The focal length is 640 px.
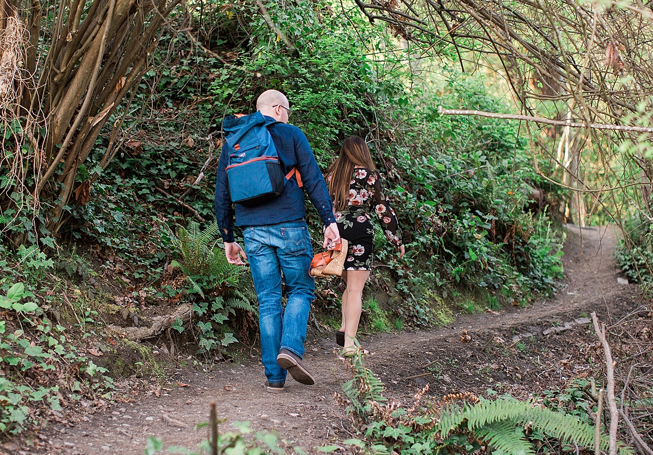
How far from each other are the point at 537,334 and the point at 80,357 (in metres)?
6.11

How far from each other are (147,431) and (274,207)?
74.1 inches

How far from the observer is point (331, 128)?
343 inches

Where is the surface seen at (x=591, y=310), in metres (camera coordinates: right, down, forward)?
(4.11, 1.29, 9.93)

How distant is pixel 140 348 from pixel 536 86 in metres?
4.30

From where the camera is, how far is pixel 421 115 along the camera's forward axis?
36.3ft

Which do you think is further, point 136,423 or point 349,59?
point 349,59

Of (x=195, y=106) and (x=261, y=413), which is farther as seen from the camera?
(x=195, y=106)

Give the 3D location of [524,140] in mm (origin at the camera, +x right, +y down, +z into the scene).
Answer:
(3809, -1670, 12333)

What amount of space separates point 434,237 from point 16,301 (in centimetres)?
670

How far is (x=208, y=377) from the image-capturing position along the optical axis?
222 inches

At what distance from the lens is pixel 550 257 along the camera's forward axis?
1244 centimetres

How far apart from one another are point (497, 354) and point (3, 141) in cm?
588

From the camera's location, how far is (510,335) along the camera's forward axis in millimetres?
8521

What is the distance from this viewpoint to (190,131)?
8.23 m

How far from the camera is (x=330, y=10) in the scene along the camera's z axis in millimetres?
9907

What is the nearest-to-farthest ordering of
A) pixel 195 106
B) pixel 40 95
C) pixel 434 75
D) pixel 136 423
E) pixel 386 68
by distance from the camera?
pixel 136 423 → pixel 40 95 → pixel 195 106 → pixel 386 68 → pixel 434 75

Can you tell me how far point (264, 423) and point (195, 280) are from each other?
88.8 inches

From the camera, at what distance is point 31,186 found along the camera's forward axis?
5279 mm

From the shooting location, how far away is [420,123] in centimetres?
1102

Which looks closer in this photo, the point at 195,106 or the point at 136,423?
the point at 136,423

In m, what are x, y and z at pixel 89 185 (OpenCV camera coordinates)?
(-2.25, -0.40, 6.03)

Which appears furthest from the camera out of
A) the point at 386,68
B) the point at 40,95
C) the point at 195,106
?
the point at 386,68
